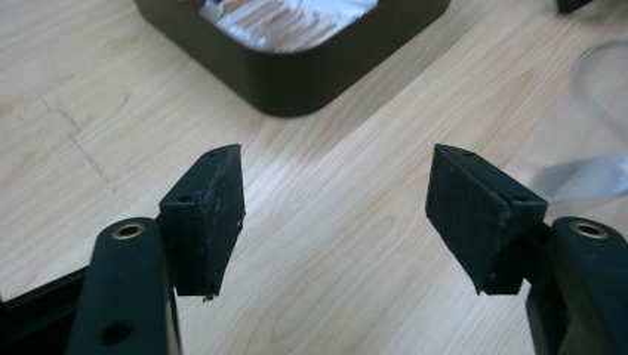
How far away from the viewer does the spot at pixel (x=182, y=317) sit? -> 0.183 m
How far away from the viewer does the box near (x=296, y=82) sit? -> 0.221 m
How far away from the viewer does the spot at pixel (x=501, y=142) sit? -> 0.241 m
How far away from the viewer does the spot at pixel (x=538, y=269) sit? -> 0.072 m
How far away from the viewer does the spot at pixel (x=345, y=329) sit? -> 0.180 m
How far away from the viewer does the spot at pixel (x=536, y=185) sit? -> 0.222 m
